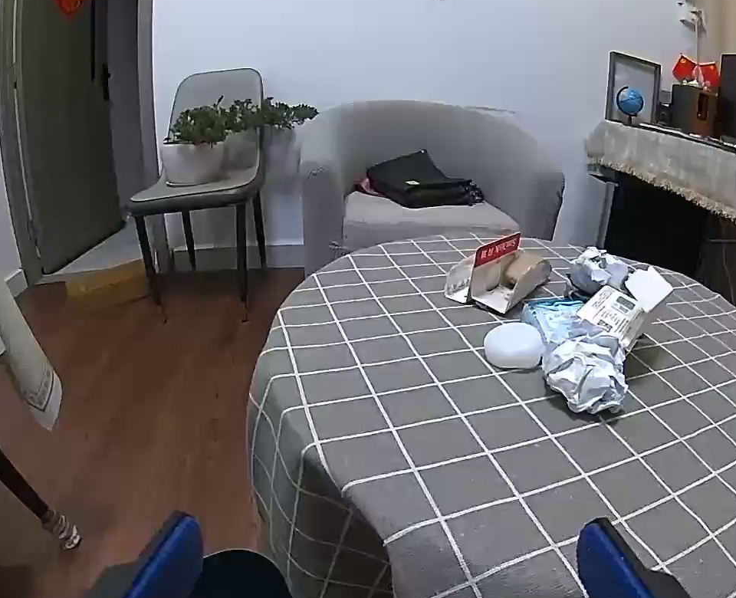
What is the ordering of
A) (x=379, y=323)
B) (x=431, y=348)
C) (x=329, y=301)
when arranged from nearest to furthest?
(x=431, y=348) < (x=379, y=323) < (x=329, y=301)

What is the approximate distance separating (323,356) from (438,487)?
13.3cm

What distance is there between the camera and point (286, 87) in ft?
5.410

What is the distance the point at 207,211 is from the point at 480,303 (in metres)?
1.691

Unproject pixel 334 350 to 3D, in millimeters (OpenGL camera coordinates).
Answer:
(-22, -34, -313)

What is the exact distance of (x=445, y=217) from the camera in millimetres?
1276

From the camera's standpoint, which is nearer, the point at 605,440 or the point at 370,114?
the point at 605,440

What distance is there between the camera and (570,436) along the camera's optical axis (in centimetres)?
23.3

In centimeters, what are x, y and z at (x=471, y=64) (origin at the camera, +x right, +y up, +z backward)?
(37.2, 90.4, -159.5)

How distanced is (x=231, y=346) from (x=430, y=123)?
1.018 metres

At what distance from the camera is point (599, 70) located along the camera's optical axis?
155.6 centimetres

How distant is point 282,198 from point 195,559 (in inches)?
71.32

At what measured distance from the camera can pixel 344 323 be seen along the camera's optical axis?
350mm

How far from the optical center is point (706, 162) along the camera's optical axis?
100.8 centimetres

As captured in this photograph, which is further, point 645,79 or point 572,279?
point 645,79

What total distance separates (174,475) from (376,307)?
73.3 cm

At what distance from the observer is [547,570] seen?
0.156 meters

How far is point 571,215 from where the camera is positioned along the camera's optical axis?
5.981 ft

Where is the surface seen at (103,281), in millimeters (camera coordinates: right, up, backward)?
(-1033, 108, -1649)

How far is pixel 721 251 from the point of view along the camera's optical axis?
4.652 ft

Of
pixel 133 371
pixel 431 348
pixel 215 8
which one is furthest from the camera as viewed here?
pixel 215 8

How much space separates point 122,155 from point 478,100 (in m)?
2.248

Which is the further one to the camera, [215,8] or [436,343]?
[215,8]
